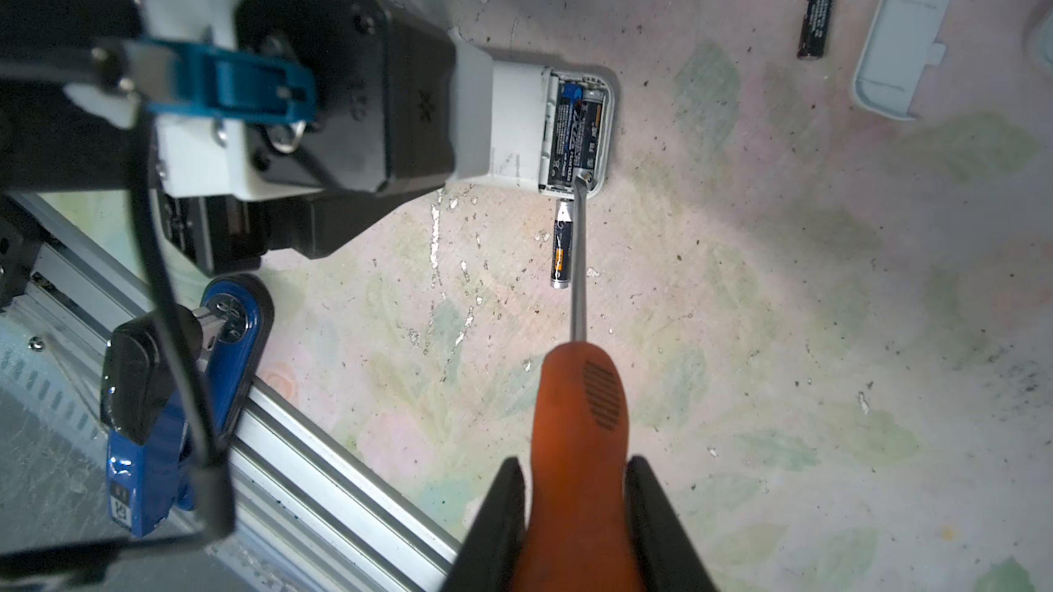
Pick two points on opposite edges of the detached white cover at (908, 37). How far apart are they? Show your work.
Actual span ~ 3.1 cm
Endpoints: (871, 25), (944, 49)
Span in the image = sqrt((944 - 871)**2 + (49 - 25)**2) = 77 px
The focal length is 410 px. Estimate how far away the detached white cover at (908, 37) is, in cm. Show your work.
Distance = focal length * actual span / span in the image = 410 * 3.1 / 77 = 16.5 cm
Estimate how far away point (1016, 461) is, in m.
0.206
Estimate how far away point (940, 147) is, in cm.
18.5
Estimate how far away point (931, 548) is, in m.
0.220
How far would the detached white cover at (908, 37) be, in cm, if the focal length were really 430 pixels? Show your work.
Distance = focal length * actual span / span in the image = 430 * 3.1 / 77 = 17.3 cm
